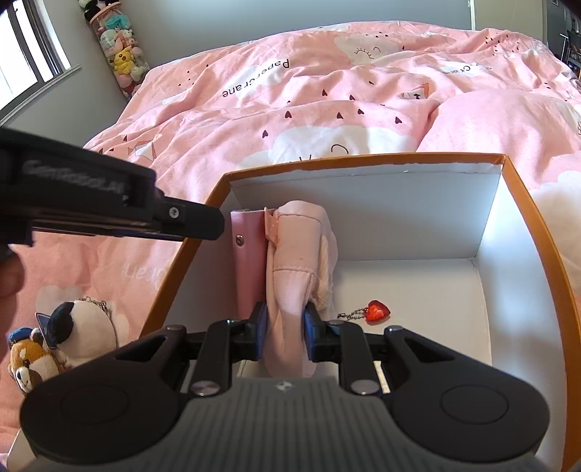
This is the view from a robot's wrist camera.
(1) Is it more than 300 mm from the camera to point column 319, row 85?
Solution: yes
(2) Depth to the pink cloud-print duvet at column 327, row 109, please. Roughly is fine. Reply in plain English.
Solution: Depth: 382 mm.
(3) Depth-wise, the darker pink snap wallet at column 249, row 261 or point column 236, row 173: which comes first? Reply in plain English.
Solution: The darker pink snap wallet at column 249, row 261.
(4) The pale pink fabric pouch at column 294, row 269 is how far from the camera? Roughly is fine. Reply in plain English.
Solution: 137 mm or so.
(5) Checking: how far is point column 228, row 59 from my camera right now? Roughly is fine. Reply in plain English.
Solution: Point column 228, row 59 sits about 578 mm away.
